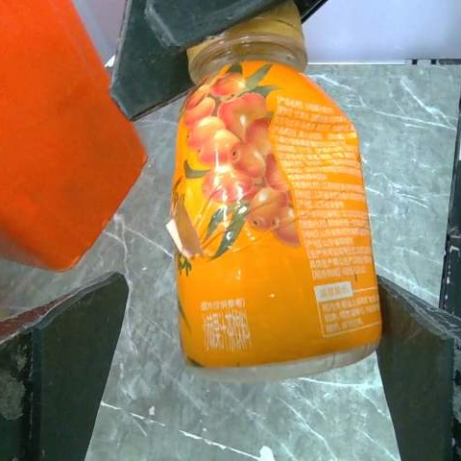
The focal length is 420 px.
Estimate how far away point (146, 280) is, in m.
0.515
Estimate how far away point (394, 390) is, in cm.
11.8
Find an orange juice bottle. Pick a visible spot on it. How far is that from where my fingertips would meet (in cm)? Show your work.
Where the fingertips would meet: at (245, 282), depth ≈ 14.9 cm
Orange juice bottle: at (270, 226), depth ≈ 10.7 cm
Ahead = object depth - fingertip depth = 10.7 - 14.9 = -4.2 cm
Right of the fingertips ≈ 0.8 cm
Down from the fingertips ≈ -1.9 cm
Distance = sqrt(ahead^2 + right^2 + down^2) = sqrt((-4.2)^2 + 0.8^2 + (-1.9)^2) = 4.7 cm
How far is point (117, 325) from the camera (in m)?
0.142
